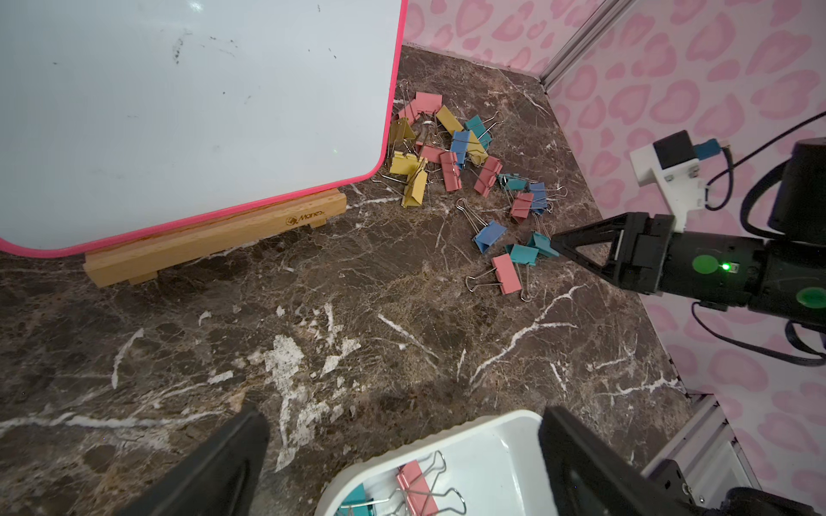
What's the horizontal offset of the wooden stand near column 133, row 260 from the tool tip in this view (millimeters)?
left by 186
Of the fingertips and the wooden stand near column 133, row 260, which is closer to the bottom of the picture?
the fingertips
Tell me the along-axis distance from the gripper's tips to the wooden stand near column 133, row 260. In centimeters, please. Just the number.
11.4
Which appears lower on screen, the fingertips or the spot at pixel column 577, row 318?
the fingertips
